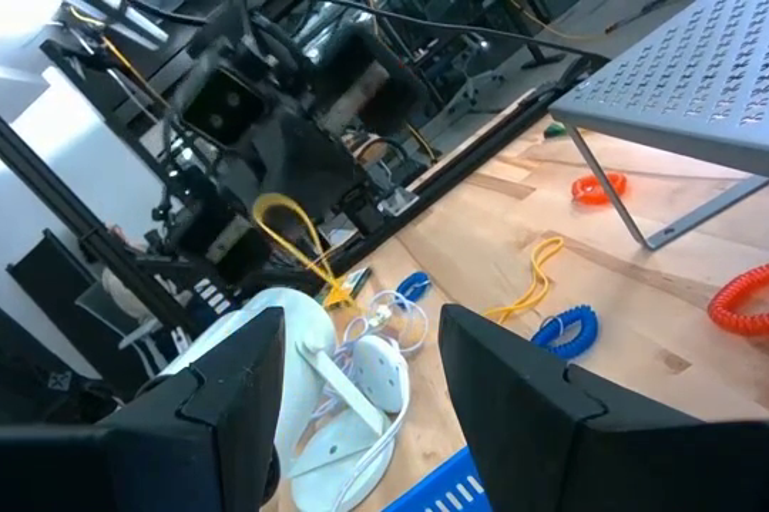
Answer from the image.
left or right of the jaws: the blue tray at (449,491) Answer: right
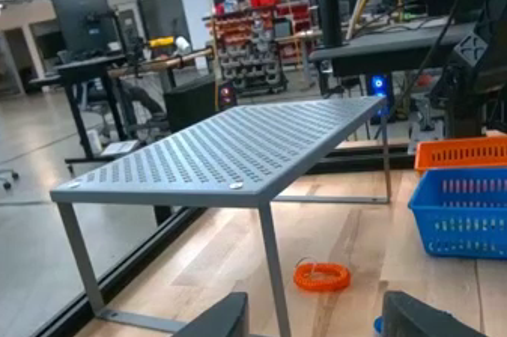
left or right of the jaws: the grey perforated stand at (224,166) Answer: left
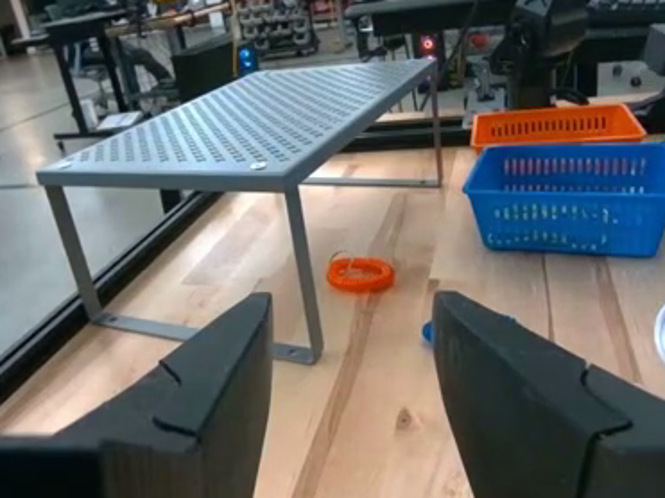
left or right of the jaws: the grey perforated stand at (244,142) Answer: left
